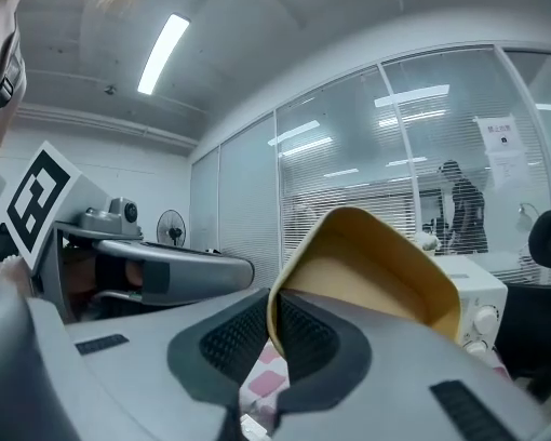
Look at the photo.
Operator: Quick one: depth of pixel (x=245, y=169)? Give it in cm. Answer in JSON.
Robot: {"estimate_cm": 182.2}
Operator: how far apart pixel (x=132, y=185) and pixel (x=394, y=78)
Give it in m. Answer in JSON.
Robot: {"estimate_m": 3.713}
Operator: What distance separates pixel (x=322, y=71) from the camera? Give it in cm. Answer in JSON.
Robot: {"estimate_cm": 115.6}
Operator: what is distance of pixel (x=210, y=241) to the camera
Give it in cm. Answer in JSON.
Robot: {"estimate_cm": 233.3}
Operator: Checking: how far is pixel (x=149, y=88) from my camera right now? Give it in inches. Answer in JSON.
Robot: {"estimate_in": 53.3}
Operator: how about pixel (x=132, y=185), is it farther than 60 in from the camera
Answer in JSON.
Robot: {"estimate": true}
